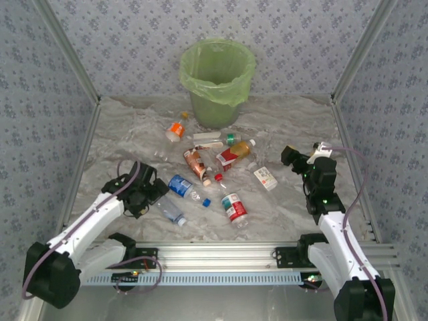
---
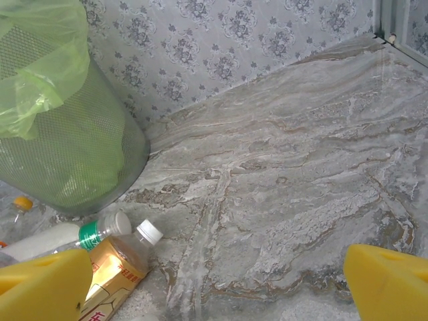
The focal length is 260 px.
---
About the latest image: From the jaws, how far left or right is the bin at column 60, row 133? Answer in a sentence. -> I'd say 7.9 in to the left.
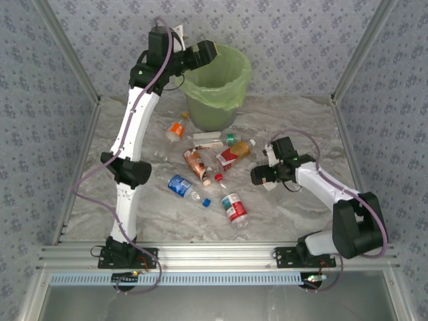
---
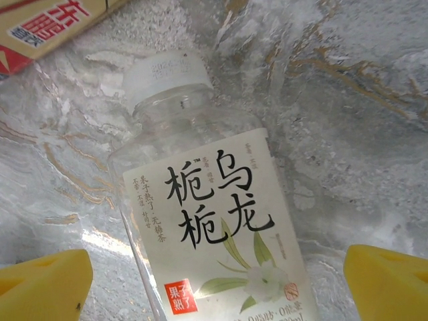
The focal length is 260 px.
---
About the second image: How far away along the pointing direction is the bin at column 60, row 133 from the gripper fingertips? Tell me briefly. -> About 9.9 in.
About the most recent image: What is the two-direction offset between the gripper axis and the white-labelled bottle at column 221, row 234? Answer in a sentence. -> That's 0.1 in to the right and 0.2 in up.
